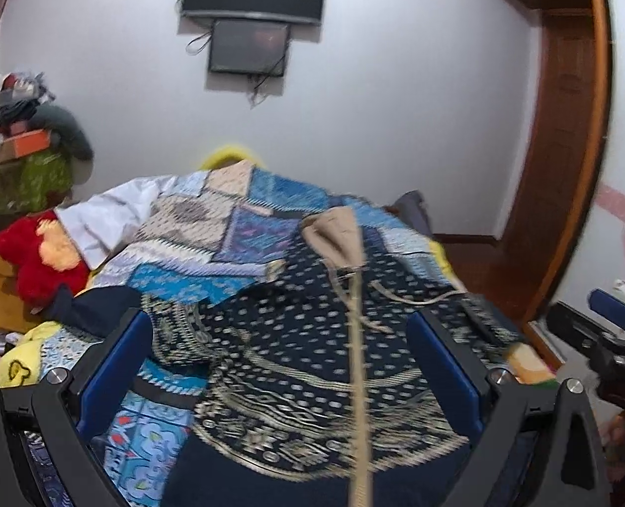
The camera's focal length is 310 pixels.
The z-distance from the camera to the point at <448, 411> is 7.9cm.
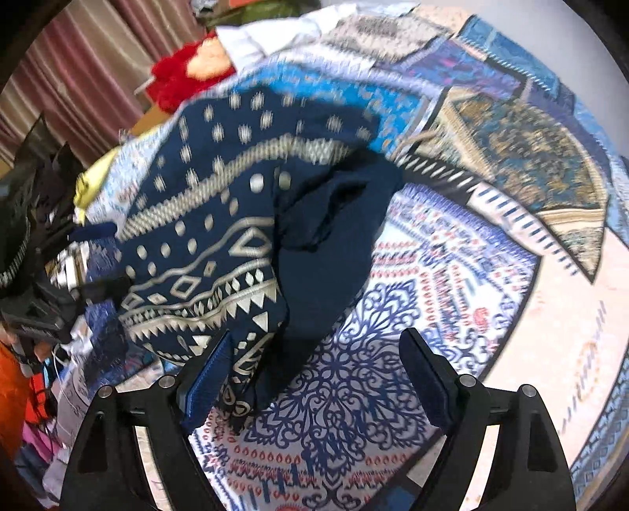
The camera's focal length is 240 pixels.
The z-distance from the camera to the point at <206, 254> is 12.7cm.
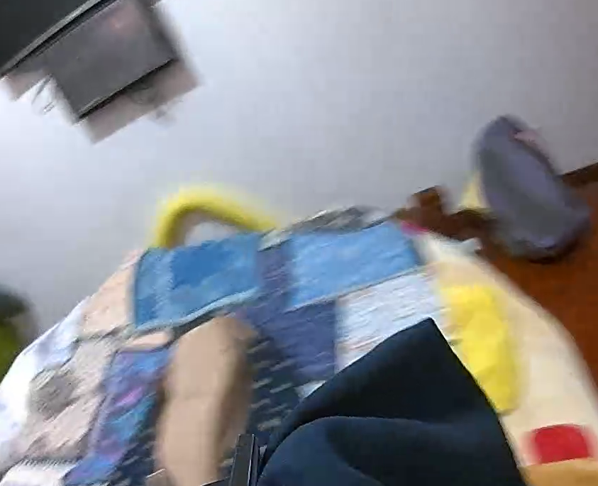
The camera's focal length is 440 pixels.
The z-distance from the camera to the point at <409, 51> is 130.9cm.
